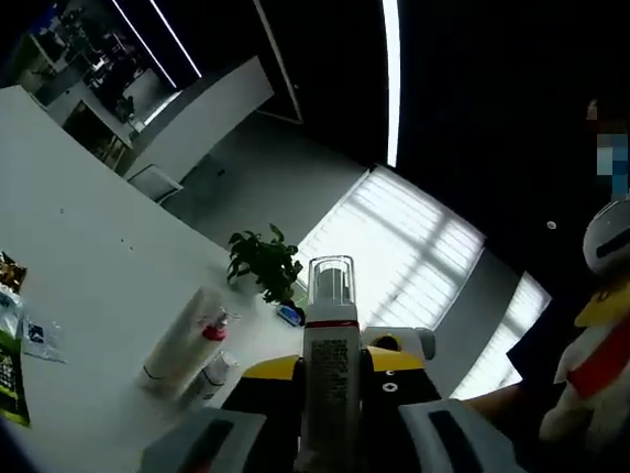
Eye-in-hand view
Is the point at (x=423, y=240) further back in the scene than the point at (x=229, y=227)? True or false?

False.

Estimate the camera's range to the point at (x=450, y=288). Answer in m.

That's 2.27 m.

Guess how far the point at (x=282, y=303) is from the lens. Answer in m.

About 1.36 m from the camera.

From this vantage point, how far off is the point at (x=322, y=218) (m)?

Around 2.81 m.

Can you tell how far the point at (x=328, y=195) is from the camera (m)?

Its depth is about 2.92 m.

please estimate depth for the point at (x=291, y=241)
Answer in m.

The depth is 2.75 m.

